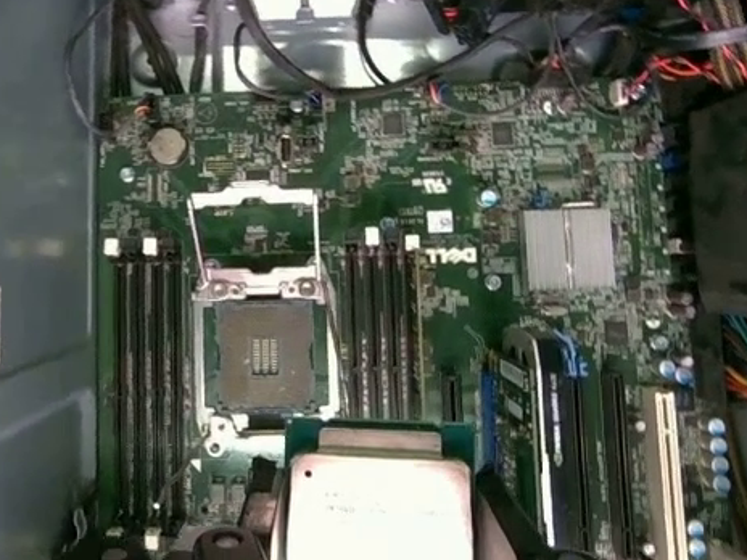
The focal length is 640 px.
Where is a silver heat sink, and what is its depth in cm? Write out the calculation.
Location: (567, 248)
Edge pixels: (526, 253), (612, 245)
Apparent span = sqrt((612 - 526)^2 + (253 - 245)^2) = 86 px
True span ≈ 4.4 cm
Depth = focal length * true span / apparent span = 640 * 4.4 / 86 = 32.7 cm
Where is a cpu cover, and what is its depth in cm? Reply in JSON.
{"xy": [255, 224], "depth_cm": 34.4}
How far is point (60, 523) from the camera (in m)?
0.299
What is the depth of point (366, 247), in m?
0.331
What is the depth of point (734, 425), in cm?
31.9
